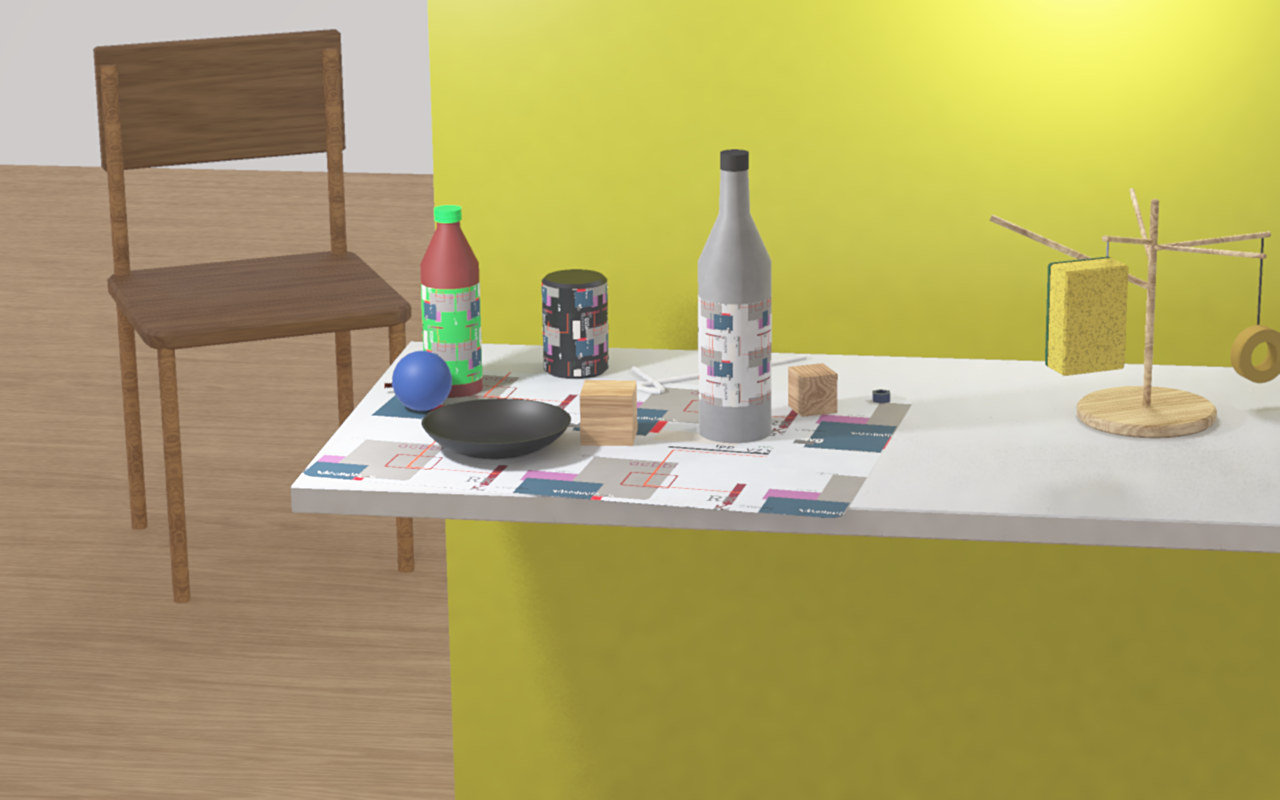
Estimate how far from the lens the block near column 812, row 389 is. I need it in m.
3.09
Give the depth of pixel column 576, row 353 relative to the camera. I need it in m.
3.23
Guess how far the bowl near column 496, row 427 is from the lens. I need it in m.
3.05
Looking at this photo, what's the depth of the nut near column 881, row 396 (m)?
3.14
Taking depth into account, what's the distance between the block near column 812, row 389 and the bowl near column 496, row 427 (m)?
0.34
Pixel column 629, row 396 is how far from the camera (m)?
3.00
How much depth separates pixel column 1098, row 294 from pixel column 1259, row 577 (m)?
0.63
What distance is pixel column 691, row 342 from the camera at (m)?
3.55
